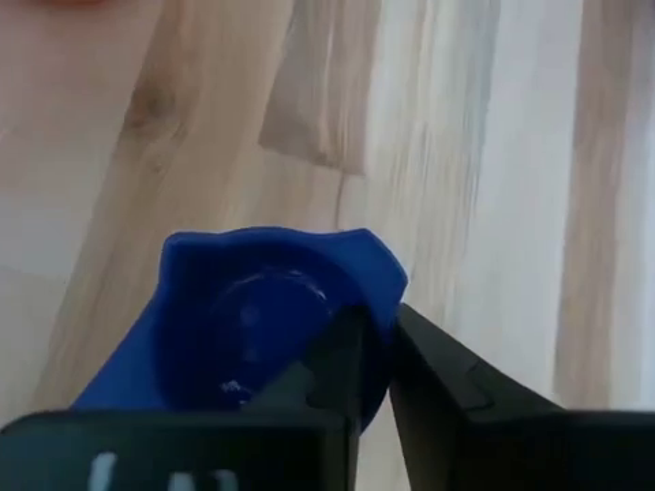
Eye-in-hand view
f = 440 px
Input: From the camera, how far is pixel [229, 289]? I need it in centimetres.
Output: 10.4 cm
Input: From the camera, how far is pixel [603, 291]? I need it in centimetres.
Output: 18.3 cm
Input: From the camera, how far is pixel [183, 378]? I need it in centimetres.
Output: 9.9 cm
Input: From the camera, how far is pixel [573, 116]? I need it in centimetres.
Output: 19.7 cm
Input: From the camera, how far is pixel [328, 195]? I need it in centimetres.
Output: 16.1 cm
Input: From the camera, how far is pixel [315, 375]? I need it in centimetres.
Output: 6.9 cm
